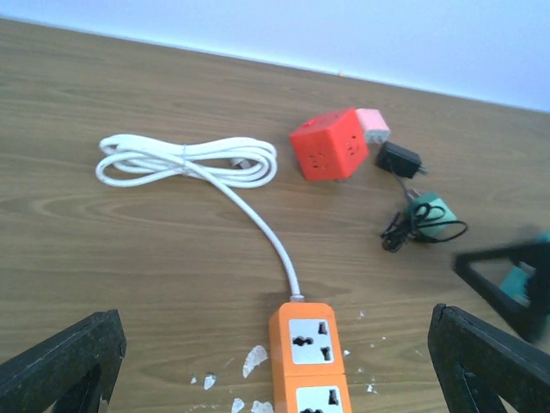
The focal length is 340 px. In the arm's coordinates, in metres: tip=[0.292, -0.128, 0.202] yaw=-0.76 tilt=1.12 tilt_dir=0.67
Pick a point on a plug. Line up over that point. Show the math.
Plug: pixel (396, 159)
Going straight down, the gripper lands: below the picture
Gap right in the picture ≈ 0.204 m
Gap up in the picture ≈ 0.278 m
Picture right, in the arm's axes = (cos(yaw), sin(yaw)) = (cos(-0.76), sin(-0.76)) = (0.725, -0.689)
Picture up, in the arm's axes = (-sin(yaw), cos(yaw)) = (0.689, 0.725)
Move = gap right * picture right + gap up * picture up = 0.204 * (0.725, -0.689) + 0.278 * (0.689, 0.725) = (0.339, 0.061) m
New position = tip + move = (0.292, -0.128) + (0.339, 0.061) = (0.631, -0.067) m
Length of the move = sqrt(0.339^2 + 0.061^2) = 0.344 m
Lined up already (within 0.02 m)? 0.344 >= 0.02, so no
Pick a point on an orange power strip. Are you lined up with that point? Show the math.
Orange power strip: pixel (310, 383)
Going straight down, the gripper lands: below the picture
Gap right in the picture ≈ 0.071 m
Gap up in the picture ≈ 0.018 m
Picture right, in the arm's axes = (cos(yaw), sin(yaw)) = (cos(-0.76), sin(-0.76)) = (0.725, -0.689)
Picture up, in the arm's axes = (-sin(yaw), cos(yaw)) = (0.689, 0.725)
Move = gap right * picture right + gap up * picture up = 0.071 * (0.725, -0.689) + 0.018 * (0.689, 0.725) = (0.064, -0.036) m
New position = tip + move = (0.292, -0.128) + (0.064, -0.036) = (0.356, -0.164) m
Length of the move = sqrt(0.064^2 + (-0.036)^2) = 0.073 m
Lined up (within 0.02 m)? 0.073 >= 0.02, so no
